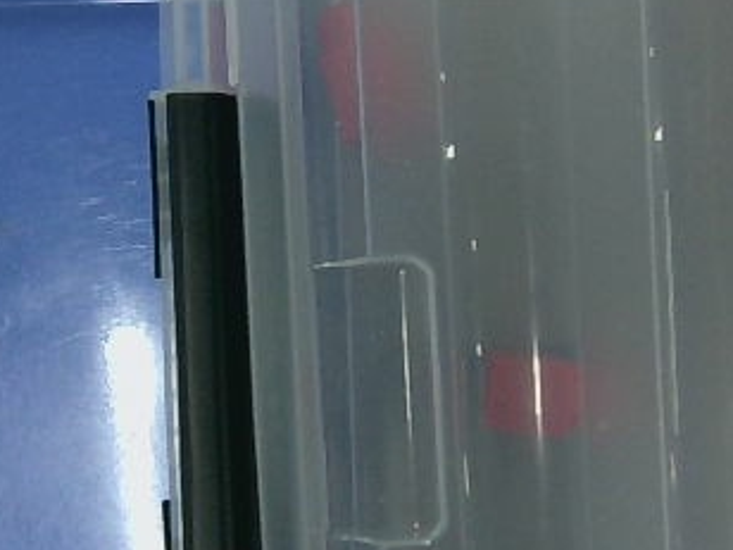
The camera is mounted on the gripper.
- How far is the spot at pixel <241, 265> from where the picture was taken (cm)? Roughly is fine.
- About 32 cm.
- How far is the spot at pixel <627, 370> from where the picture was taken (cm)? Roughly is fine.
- About 33 cm.
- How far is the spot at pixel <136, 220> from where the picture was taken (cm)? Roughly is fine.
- About 49 cm.
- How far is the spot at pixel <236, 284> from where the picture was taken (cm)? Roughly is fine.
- About 32 cm.
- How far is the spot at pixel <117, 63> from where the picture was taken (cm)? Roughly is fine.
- About 49 cm.
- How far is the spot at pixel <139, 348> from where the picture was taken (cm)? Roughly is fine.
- About 49 cm.
